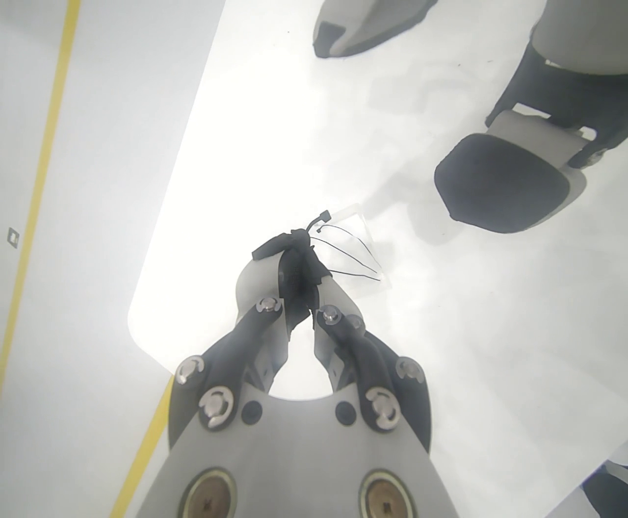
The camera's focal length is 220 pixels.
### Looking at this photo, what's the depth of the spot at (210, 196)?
32.5 cm.

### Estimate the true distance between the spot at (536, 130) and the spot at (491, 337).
21.5 cm.

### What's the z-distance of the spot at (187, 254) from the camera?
34.7 cm.

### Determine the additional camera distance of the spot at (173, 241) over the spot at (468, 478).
10.5 cm.

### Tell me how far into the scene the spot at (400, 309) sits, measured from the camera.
25.7 cm.

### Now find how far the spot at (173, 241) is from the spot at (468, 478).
49.8 cm.

